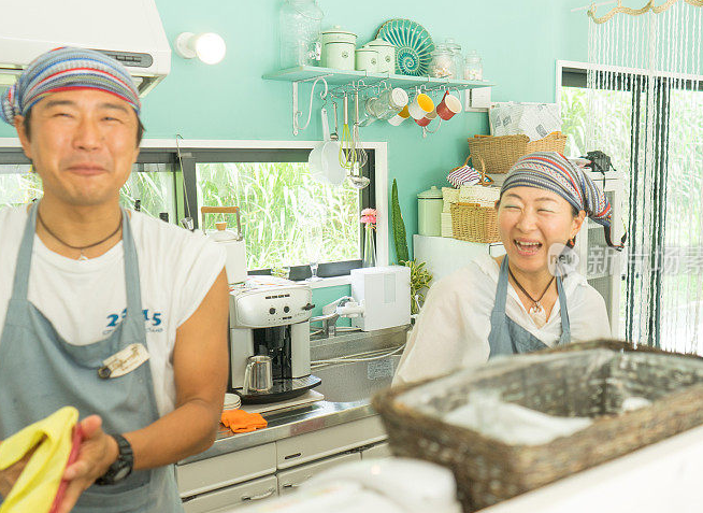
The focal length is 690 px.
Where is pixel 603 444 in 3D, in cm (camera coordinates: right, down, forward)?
(25, 18, 68)

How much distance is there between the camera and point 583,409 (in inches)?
34.0

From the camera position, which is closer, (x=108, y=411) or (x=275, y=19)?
(x=108, y=411)

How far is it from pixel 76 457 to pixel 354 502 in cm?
41

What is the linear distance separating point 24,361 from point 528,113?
282cm

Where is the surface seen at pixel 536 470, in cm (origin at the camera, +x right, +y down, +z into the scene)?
(17, 19, 63)

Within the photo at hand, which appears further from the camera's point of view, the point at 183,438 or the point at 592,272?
the point at 592,272

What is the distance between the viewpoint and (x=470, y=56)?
3308 mm

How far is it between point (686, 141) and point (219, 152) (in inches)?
109

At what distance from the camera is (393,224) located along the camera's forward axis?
3.36m

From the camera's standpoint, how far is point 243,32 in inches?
113

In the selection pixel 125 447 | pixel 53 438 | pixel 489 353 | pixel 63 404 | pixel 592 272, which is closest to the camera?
pixel 53 438

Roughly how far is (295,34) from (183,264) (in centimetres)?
189

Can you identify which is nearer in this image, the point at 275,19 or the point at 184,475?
the point at 184,475

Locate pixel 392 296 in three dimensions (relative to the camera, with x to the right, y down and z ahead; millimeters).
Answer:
(195, 187, 3262)

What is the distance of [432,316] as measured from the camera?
5.47 ft

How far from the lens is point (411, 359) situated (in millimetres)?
1653

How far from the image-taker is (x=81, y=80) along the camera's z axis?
114 cm

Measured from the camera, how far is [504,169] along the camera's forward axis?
3347mm

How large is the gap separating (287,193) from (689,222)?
2.44 meters

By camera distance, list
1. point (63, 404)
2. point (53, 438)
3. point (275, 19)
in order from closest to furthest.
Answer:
point (53, 438) < point (63, 404) < point (275, 19)

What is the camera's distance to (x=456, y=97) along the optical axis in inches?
137

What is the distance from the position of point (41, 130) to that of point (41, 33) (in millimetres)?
774
